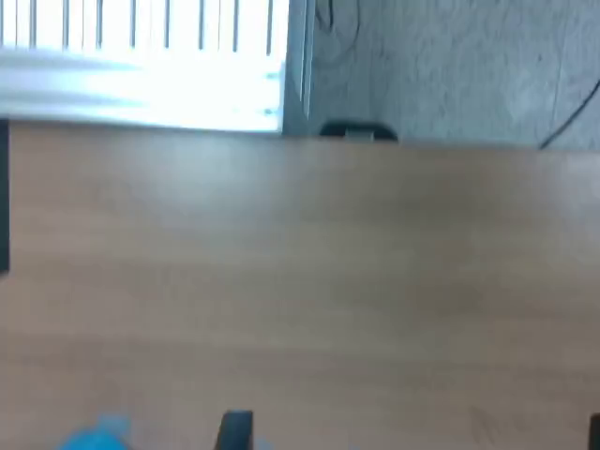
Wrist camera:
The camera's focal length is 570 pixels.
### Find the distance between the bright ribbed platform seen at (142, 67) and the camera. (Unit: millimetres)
511

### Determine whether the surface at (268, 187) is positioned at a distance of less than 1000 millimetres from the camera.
Yes.

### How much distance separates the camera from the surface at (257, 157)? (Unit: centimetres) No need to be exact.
57

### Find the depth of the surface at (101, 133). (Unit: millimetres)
572

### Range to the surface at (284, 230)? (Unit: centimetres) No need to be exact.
57

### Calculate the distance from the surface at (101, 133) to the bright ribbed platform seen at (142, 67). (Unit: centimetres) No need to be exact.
10

